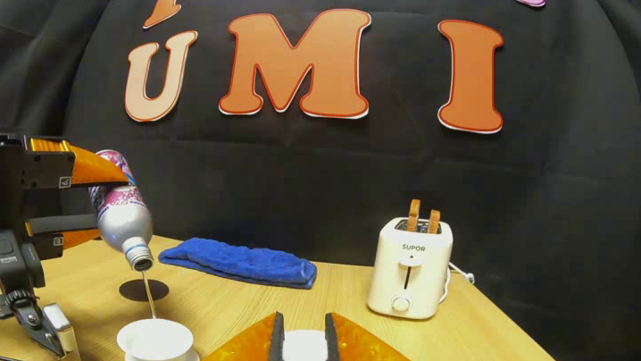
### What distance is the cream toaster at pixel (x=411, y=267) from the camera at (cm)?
38 cm

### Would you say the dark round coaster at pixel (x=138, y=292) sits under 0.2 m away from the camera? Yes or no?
No

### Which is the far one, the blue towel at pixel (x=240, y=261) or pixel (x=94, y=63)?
Pixel (x=94, y=63)

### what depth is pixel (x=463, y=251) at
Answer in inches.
22 in

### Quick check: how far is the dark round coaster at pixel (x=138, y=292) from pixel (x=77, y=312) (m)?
0.14 m

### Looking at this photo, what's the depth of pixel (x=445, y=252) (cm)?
37 cm

